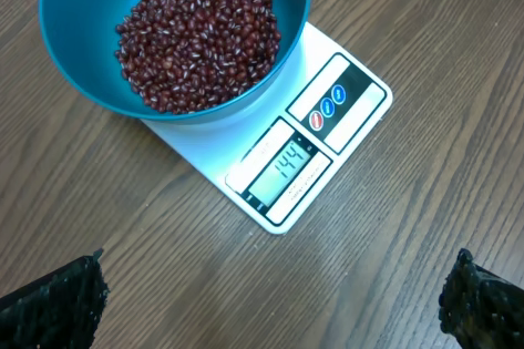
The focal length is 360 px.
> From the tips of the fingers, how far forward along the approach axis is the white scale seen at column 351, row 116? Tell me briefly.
Around 20.1 centimeters to go.
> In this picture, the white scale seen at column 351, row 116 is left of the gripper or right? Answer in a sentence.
For the white scale seen at column 351, row 116, it's right.
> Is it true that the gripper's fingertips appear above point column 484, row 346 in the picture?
Yes.
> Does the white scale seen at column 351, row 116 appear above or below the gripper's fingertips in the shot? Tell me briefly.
In the shot, the white scale seen at column 351, row 116 is above the gripper's fingertips.
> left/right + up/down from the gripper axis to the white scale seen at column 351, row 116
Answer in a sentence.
Move the gripper 5.7 centimeters right and 3.1 centimeters down.
